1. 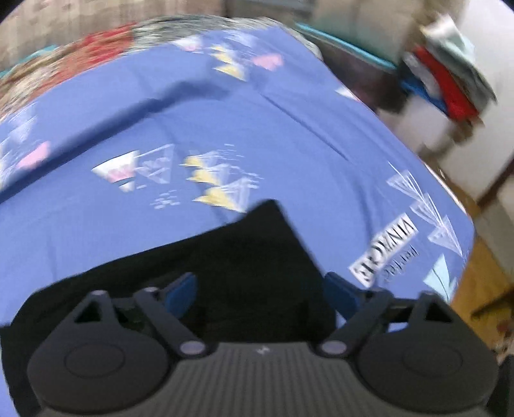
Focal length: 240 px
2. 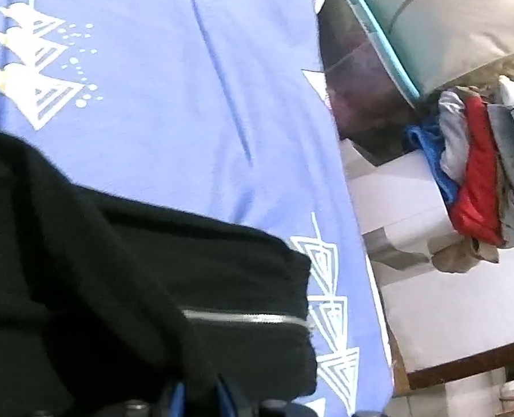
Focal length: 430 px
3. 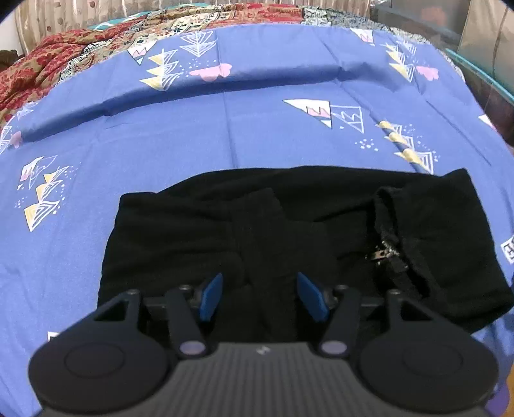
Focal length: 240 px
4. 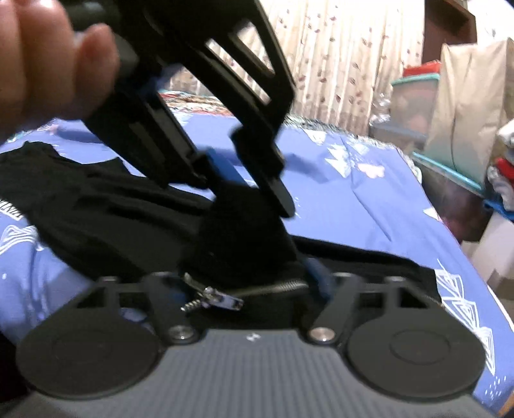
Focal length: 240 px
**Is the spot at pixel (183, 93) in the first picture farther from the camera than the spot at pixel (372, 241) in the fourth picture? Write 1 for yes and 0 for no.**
1

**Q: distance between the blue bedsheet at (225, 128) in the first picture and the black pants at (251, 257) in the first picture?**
27.0cm.

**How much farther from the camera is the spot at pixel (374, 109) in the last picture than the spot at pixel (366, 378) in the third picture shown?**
112.9cm.

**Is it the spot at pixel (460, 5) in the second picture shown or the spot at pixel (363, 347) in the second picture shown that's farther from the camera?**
The spot at pixel (460, 5) in the second picture shown.

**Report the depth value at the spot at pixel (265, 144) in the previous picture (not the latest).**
31.5cm.

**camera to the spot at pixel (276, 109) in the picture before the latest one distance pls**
37.0cm.

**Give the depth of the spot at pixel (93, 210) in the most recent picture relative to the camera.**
24.5cm.

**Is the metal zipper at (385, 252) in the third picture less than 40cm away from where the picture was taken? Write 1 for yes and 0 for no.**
1

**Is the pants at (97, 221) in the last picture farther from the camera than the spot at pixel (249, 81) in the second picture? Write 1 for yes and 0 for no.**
0

